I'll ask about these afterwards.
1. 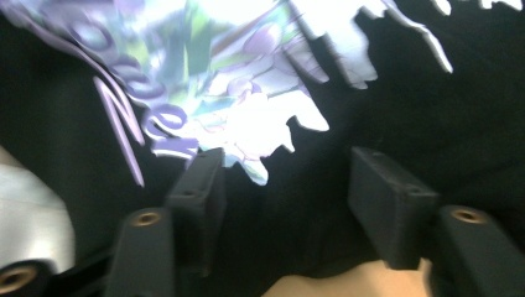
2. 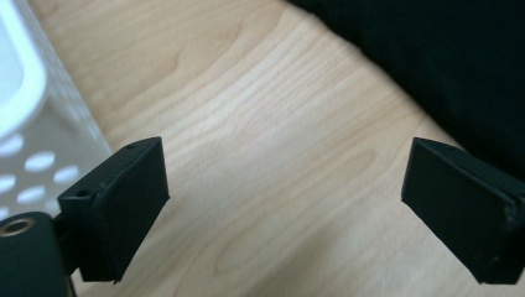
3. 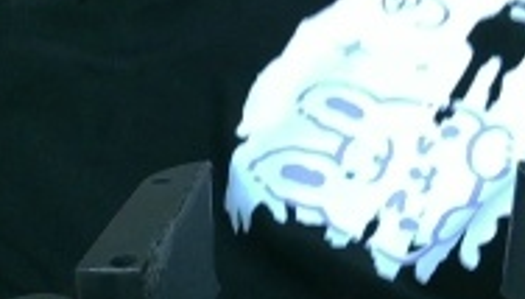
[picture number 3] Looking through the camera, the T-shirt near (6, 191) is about 195 mm away.
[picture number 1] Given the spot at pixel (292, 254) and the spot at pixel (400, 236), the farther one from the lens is the spot at pixel (292, 254).
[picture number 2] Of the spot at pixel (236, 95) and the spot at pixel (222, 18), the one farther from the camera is the spot at pixel (222, 18).
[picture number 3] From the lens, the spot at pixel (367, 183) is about 189 mm away.
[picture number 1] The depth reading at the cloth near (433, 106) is 107 mm.
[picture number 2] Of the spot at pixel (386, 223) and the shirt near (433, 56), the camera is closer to the spot at pixel (386, 223).
